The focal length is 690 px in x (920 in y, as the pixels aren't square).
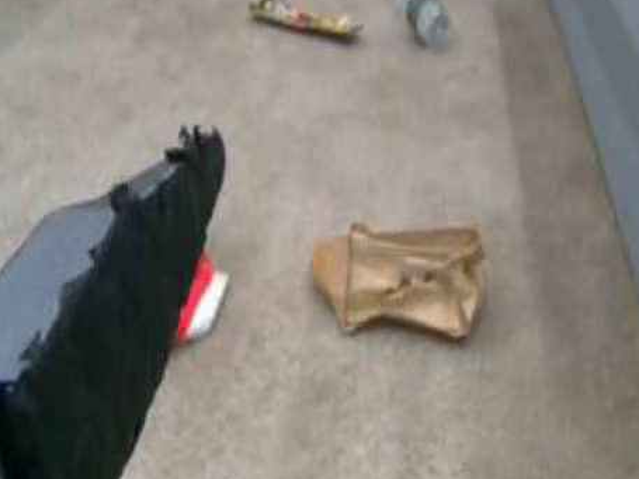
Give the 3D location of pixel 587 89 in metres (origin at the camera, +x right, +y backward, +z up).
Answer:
(0.401, -0.968, 0.168)

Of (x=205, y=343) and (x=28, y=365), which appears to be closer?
(x=28, y=365)

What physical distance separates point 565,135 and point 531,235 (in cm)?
22.1

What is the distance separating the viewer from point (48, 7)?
1.277 meters

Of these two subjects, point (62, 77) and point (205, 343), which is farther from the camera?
point (62, 77)

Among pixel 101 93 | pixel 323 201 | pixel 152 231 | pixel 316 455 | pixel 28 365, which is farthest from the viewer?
pixel 101 93

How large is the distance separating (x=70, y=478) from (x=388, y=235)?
23.89 inches

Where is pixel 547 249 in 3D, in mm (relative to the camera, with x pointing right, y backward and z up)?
(264, -766, -10)

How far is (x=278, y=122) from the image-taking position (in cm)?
98.4

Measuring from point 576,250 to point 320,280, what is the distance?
0.301 m

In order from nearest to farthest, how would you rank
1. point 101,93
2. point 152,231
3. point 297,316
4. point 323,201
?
point 152,231, point 297,316, point 323,201, point 101,93

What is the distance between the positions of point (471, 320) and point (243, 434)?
22.1cm

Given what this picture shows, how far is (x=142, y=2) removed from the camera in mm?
1306

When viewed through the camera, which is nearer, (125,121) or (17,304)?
(17,304)

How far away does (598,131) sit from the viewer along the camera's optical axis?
89.0cm

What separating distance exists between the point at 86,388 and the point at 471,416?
0.562 meters

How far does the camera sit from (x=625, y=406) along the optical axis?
0.601 metres

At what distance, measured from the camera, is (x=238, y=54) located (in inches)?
45.31

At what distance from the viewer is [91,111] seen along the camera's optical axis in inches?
39.93

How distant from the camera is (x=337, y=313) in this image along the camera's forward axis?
68.9 cm

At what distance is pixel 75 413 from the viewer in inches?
2.98

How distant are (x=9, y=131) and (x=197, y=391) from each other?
0.490m

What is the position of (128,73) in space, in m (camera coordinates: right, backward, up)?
(-0.283, -1.100, 0.191)
